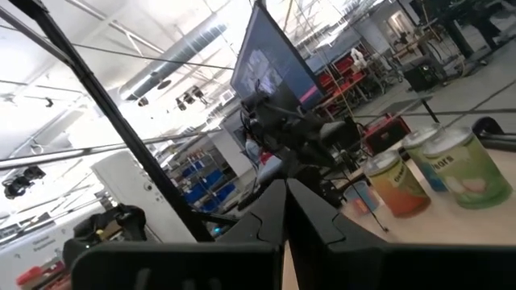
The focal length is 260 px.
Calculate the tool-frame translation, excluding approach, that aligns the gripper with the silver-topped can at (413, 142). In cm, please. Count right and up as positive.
(+25.2, -9.5)
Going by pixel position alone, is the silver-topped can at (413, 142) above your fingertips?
yes
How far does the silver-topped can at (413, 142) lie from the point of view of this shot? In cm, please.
45.1
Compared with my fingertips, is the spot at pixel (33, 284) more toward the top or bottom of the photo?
bottom
